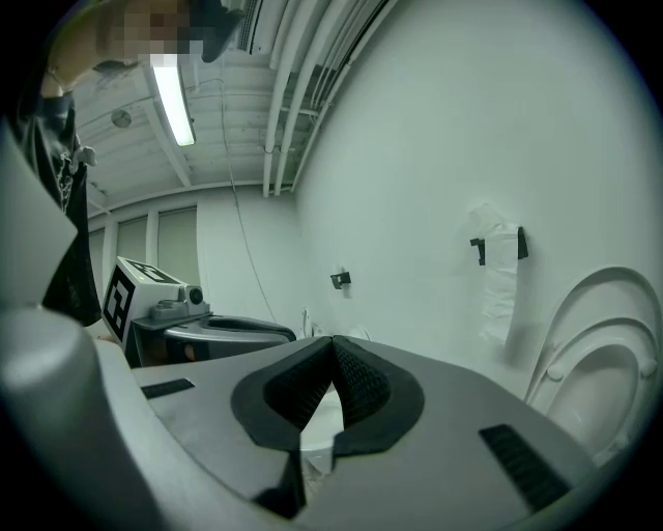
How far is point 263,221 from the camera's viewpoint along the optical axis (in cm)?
221.0

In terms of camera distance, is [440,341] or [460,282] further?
[440,341]

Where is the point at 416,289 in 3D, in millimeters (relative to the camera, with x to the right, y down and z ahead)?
(436, 136, 742)

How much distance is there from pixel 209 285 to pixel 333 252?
1.725 meters

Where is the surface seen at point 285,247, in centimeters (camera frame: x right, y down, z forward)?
(-69.8, -23.9, 228.0)

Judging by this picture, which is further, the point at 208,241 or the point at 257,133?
the point at 208,241

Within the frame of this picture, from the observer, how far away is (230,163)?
5.341 feet

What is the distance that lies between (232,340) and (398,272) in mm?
867

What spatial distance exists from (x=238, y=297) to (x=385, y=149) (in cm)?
226.2

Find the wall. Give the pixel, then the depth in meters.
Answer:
[414,156], 0.598 meters

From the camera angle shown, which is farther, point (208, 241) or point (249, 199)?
point (249, 199)

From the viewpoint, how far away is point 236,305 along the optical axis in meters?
1.907

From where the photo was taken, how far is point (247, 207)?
7.025 ft

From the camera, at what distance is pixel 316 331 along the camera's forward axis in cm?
152.4

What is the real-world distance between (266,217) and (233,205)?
0.546 meters

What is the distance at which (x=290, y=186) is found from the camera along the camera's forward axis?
223.8 cm

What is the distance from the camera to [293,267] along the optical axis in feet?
7.487

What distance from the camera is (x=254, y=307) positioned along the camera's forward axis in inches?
78.87

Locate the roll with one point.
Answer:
(502,263)
